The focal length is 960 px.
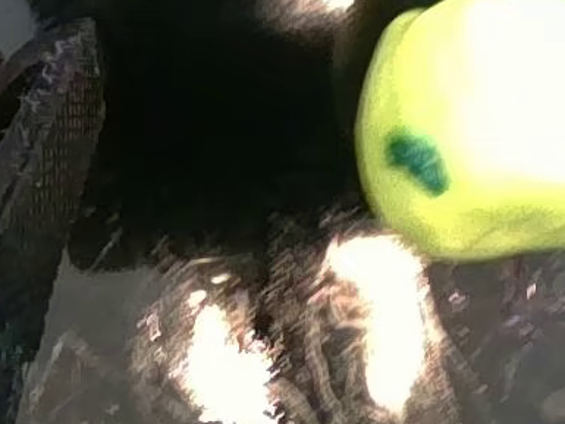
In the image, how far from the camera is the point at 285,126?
0.437ft

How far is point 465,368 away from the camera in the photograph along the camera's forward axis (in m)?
0.148

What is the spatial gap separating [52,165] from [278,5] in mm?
41

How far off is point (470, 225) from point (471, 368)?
0.050 m

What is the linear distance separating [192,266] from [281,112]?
2.6 cm

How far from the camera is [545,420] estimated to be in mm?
152

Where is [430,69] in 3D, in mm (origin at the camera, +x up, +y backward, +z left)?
(15, -101, -16)

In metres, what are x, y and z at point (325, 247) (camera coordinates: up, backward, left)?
(-0.005, -0.140, -0.007)

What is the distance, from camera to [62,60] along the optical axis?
4.23 inches

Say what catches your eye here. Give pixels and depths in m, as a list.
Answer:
- green apple [502,119]: 0.099 m

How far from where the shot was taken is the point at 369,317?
144 millimetres

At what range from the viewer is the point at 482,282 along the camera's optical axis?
0.143m

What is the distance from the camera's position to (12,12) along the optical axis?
0.413 ft

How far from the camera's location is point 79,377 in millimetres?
144
